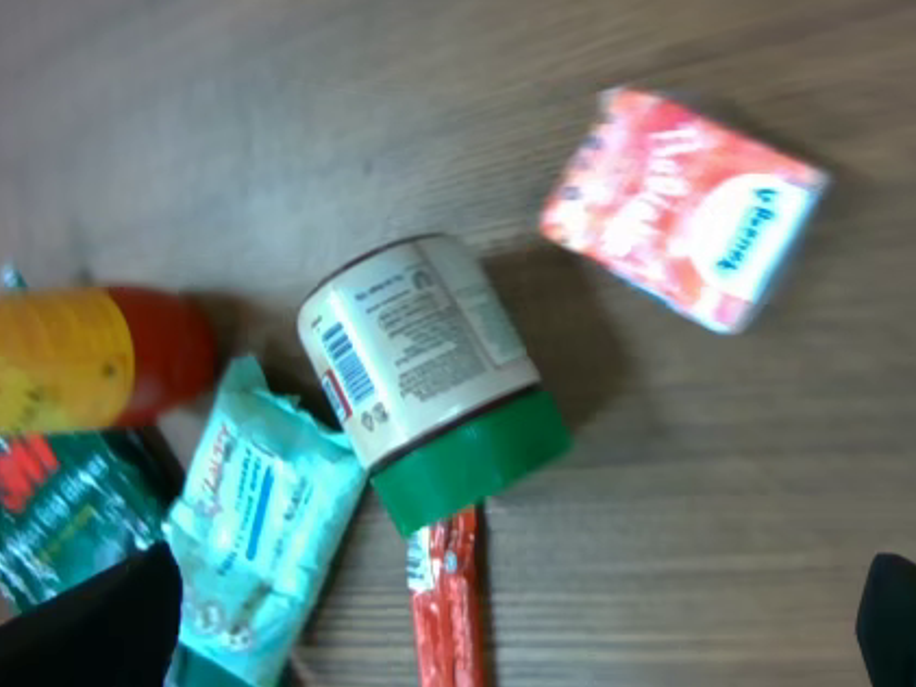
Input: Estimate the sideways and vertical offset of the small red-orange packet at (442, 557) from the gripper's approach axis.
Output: The in-plane displacement from the gripper axis to the small red-orange packet at (442, 557) amounts to 3.1 cm to the left and 12.4 cm down.
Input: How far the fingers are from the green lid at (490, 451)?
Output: About 11.5 cm from the green lid at (490, 451).
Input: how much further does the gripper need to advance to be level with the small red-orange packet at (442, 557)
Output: The small red-orange packet at (442, 557): 14.0 cm.
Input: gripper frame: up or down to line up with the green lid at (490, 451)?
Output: For pointing at the green lid at (490, 451), the required vertical shift in the gripper's frame is down.
